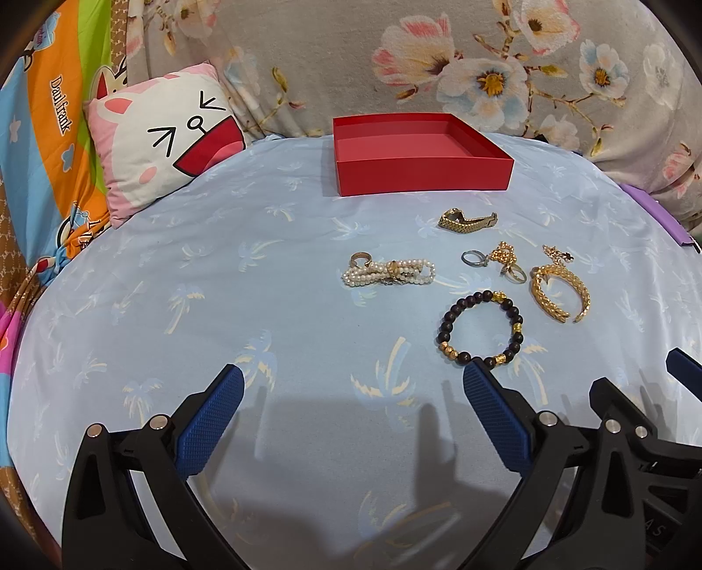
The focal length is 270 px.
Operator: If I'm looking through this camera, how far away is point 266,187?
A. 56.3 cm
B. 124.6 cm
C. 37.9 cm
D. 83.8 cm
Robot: C
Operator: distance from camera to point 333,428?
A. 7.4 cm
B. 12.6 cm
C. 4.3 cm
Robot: B
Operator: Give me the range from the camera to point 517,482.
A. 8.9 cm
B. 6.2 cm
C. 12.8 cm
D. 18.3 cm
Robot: A
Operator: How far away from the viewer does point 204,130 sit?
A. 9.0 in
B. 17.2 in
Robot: B
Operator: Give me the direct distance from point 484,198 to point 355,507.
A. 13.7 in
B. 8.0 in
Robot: A
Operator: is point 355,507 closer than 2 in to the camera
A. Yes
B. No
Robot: B
